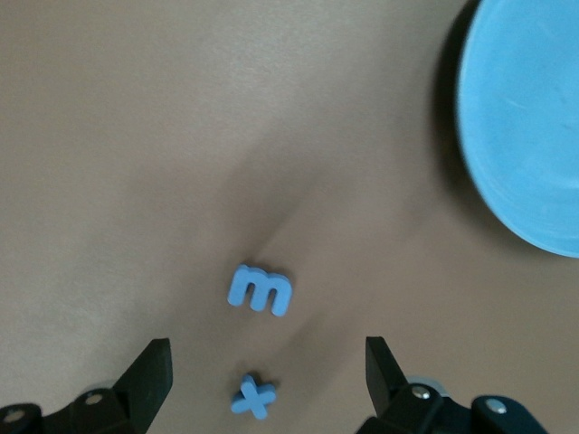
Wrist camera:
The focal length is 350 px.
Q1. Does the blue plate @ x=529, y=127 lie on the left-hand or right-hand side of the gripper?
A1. right

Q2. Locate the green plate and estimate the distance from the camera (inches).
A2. No green plate in this image.

